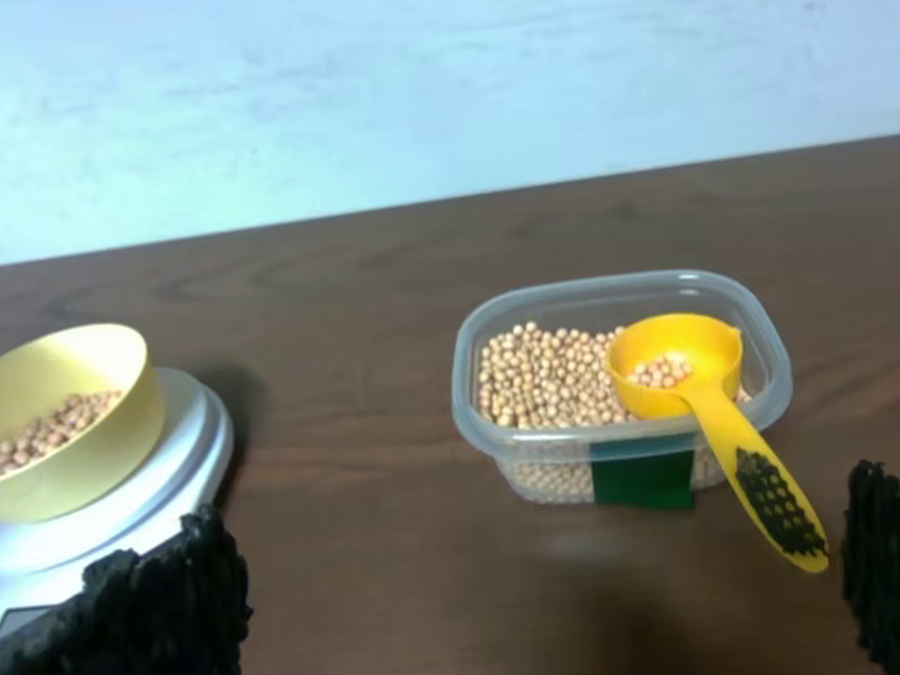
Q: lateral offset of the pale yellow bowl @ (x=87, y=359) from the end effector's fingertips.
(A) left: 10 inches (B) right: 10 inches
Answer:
A
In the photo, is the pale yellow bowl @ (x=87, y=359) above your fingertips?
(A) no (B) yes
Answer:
B
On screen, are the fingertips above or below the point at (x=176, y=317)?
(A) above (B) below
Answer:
B
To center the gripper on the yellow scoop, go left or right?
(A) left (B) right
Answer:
B
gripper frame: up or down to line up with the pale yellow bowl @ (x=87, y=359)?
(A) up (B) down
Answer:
B
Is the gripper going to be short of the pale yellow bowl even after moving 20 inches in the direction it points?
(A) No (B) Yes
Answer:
A
